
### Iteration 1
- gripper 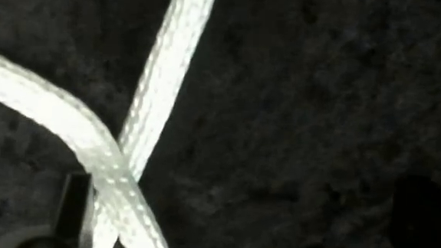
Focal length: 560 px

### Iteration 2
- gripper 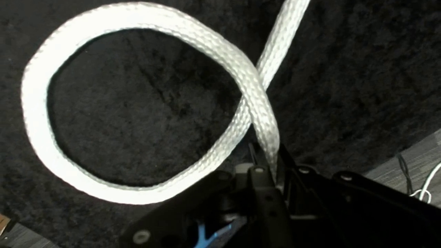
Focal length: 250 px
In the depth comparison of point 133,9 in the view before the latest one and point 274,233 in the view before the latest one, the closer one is point 133,9 in the view before the latest one.
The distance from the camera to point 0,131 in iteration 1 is 19.5 cm.
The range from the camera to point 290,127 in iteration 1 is 21.0 cm.
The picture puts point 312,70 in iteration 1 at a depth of 20.2 cm.
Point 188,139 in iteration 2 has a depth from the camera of 19.4 cm.
